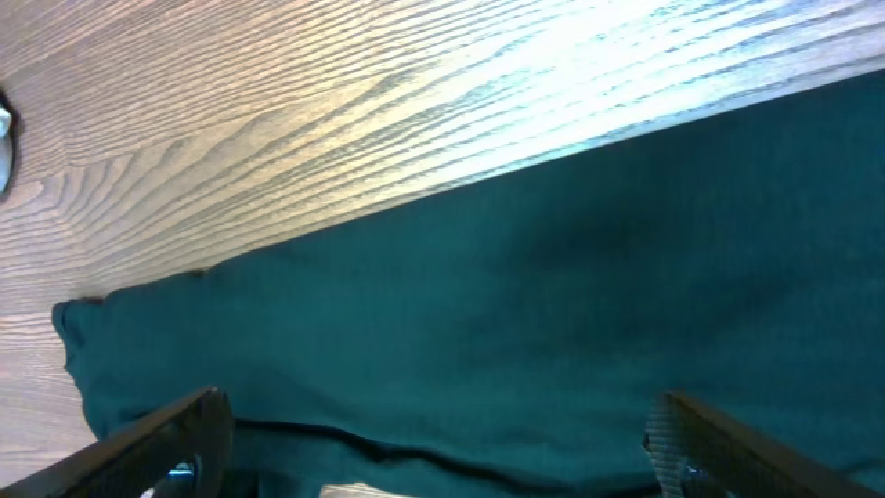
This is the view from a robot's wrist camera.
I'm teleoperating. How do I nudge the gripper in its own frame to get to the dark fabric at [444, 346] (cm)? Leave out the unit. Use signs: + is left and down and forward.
[-0.3, 9.8, 15.3]
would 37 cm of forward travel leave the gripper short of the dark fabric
nope
